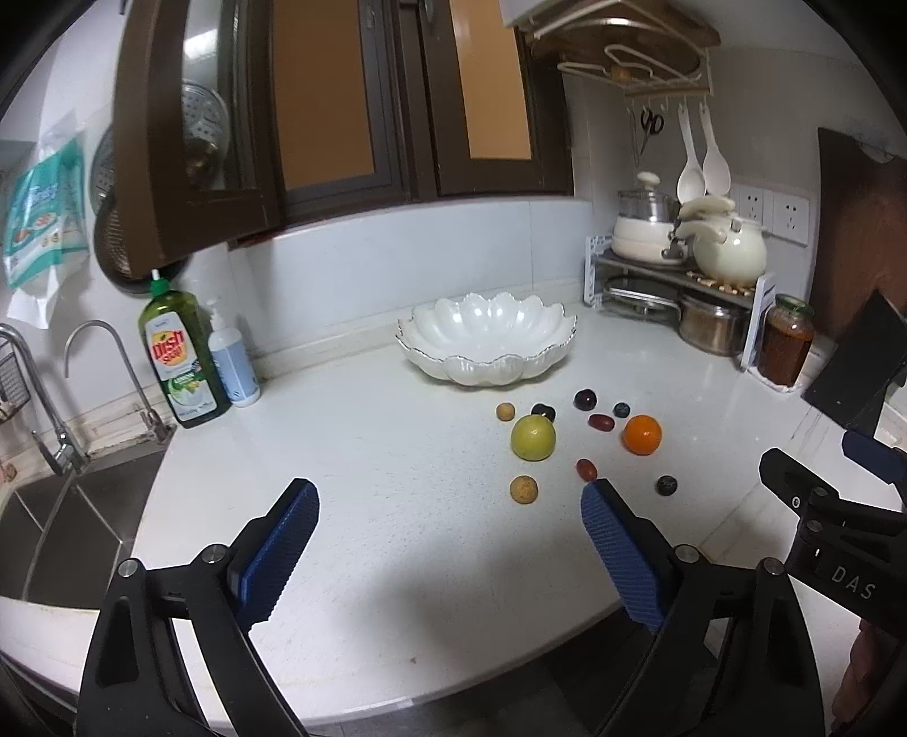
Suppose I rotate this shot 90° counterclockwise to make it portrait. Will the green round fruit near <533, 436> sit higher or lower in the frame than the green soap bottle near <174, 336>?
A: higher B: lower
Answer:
A
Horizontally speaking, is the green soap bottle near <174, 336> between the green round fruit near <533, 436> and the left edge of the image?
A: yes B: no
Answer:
A
